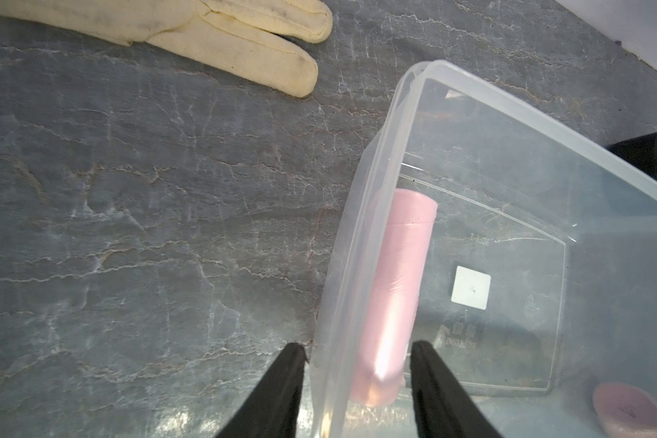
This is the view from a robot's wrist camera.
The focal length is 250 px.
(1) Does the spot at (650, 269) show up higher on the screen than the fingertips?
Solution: Yes.
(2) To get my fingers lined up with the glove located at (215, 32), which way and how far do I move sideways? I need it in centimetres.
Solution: Maybe 9.0 centimetres to the left.
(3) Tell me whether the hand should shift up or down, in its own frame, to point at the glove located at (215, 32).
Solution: In the gripper frame, pointing straight at the glove located at (215, 32) requires the gripper to move up.
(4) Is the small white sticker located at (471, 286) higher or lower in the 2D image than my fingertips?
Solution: In the 2D image, the small white sticker located at (471, 286) appears higher than the fingertips.
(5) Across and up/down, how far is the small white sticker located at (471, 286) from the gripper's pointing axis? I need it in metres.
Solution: You'd move 0.110 metres to the right and 0.069 metres down.
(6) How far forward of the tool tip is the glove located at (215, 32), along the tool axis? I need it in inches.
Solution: 5.3 inches forward.
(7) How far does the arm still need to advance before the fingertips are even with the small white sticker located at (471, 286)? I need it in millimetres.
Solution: 112 millimetres along the approach axis.
